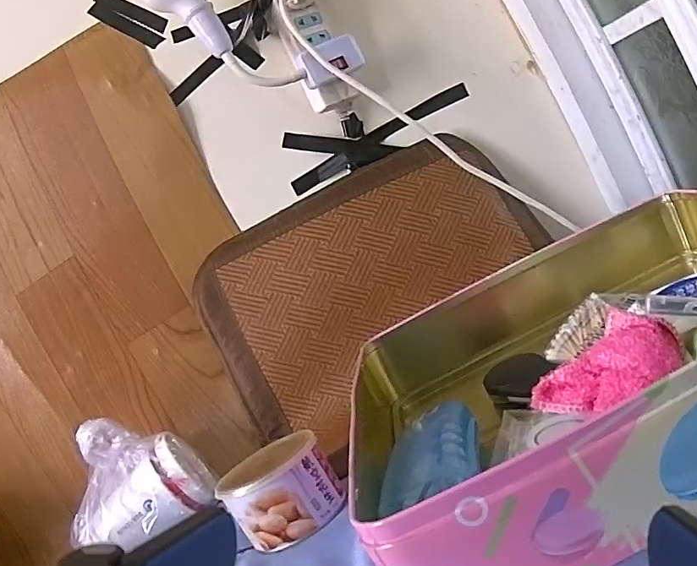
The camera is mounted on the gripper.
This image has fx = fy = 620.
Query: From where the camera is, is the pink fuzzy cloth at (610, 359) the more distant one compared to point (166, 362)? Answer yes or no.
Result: no
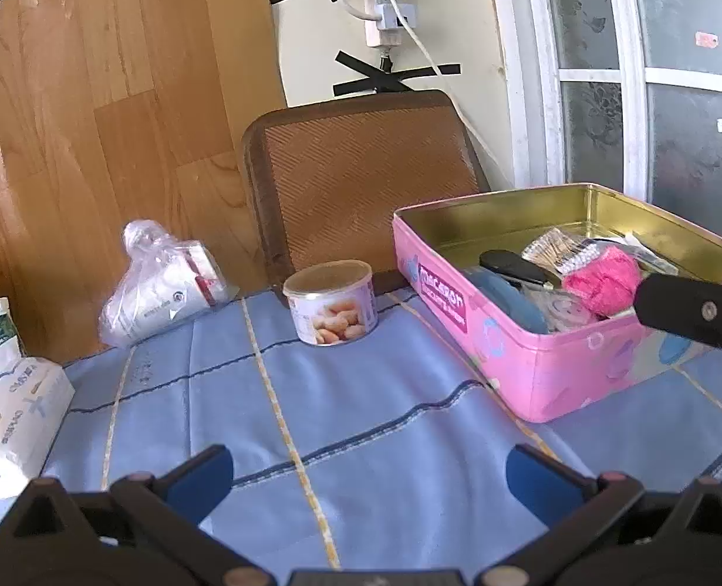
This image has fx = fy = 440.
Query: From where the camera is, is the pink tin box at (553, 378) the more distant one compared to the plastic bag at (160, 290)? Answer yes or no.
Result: no
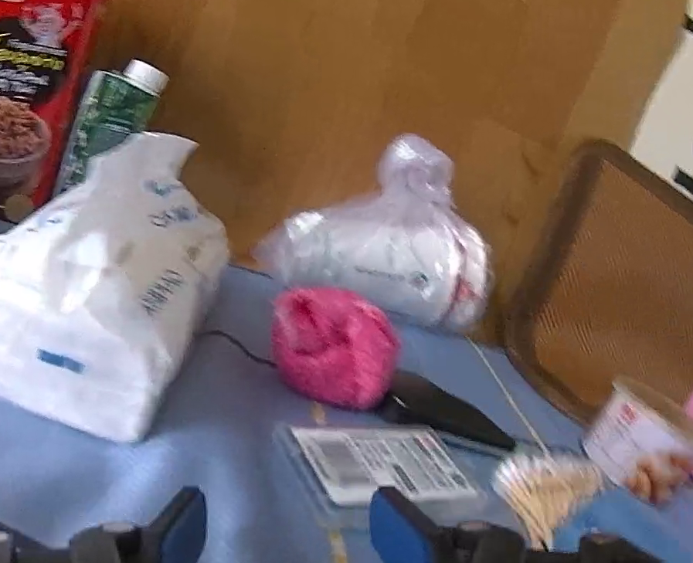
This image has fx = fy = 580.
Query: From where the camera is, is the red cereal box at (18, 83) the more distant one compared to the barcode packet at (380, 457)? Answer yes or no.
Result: yes
